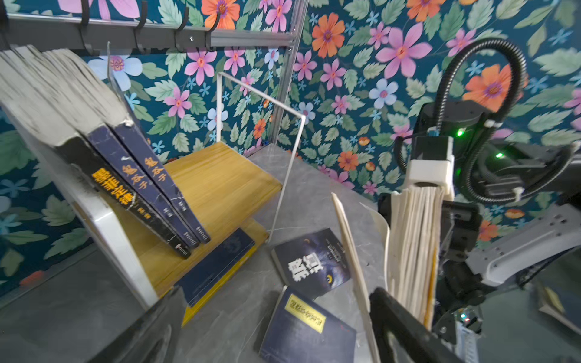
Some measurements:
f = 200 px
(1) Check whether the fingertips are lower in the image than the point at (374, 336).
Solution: No.
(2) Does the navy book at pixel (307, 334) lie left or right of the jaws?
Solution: I'm going with right.
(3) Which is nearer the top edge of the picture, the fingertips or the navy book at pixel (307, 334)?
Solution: The fingertips are nearer the top of the picture than the navy book at pixel (307, 334).
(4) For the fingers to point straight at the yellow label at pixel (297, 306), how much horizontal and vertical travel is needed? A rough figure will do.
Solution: Shift it 37 millimetres right and 336 millimetres down.
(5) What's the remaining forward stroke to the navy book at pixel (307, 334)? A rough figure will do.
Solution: 178 millimetres along the approach axis.
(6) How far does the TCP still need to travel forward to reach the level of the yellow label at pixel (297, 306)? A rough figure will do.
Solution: 217 millimetres more.
